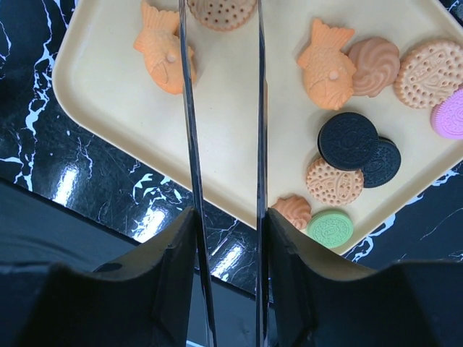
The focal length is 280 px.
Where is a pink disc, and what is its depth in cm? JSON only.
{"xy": [447, 113], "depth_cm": 22.1}
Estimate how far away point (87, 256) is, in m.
0.32
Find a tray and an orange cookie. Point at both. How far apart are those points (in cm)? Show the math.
Tray: pixel (105, 90), depth ≈ 22.4 cm
Orange cookie: pixel (335, 187), depth ≈ 24.4 cm
Difference in the image plane ≈ 20.6 cm
Depth difference = 24.4 - 22.4 = 2.0 cm
Straight-line distance = sqrt(difference in the image plane^2 + depth difference^2) = sqrt(20.6^2 + 2.0^2) = 20.7 cm
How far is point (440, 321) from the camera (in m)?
0.03
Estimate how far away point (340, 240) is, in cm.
28.5
